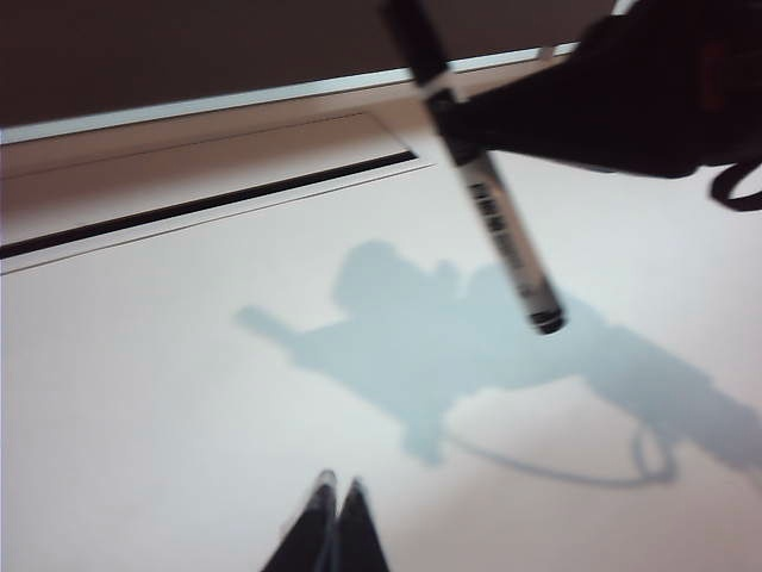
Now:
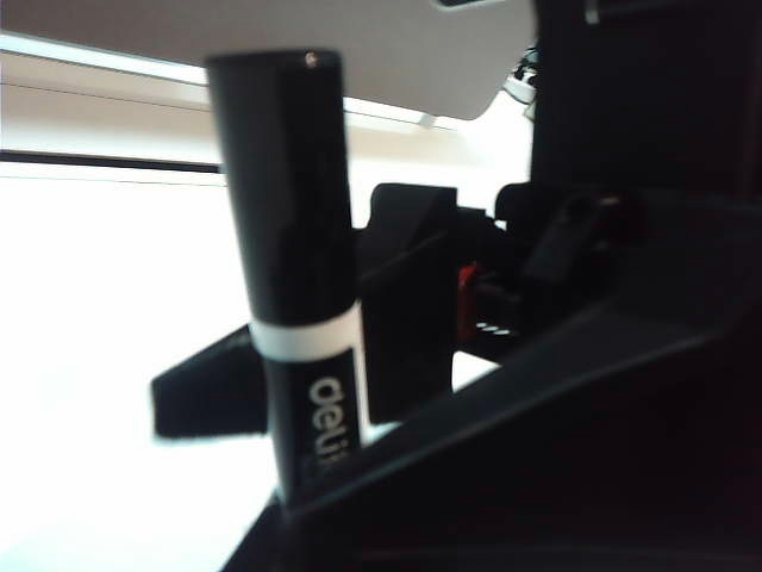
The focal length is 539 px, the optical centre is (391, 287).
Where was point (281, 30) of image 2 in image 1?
hidden
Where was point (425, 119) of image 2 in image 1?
[540, 54]
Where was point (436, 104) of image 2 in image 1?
[548, 36]
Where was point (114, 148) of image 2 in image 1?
[289, 171]
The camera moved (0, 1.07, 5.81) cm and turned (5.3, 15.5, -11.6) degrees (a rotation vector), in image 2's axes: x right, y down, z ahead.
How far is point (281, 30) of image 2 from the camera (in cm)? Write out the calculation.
In image 1: hidden, so can't triangulate
Depth ≈ 50.4 cm
